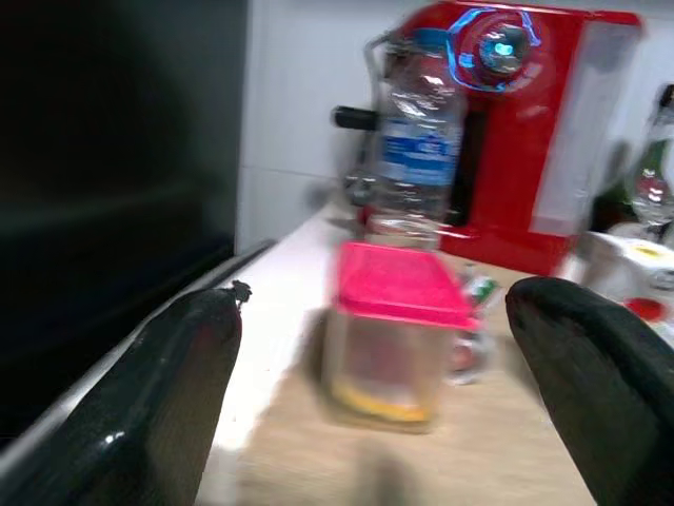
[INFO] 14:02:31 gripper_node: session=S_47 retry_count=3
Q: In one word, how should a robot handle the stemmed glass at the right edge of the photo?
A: Gently
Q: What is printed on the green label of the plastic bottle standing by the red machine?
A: The label is blue, not green; its print is too blurry to read.
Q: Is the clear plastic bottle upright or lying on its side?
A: The plastic bottle is standing upright.
Q: Quick one: depth of point column 603, row 486? Use a full sentence.
A: In this image, the depth of point column 603, row 486 is roughly 0.070 m.
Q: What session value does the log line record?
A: S_47
